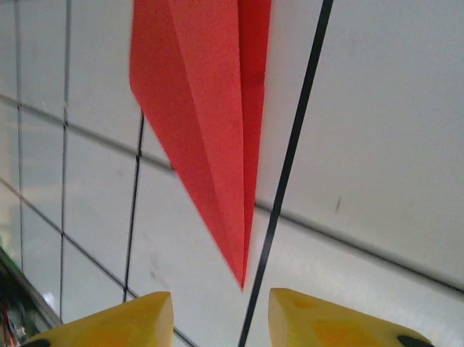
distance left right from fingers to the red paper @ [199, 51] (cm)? 0.9 left
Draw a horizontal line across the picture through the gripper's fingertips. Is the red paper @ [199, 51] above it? yes
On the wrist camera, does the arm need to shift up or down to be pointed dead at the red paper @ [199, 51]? up
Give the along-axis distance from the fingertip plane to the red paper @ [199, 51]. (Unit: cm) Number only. 9.7
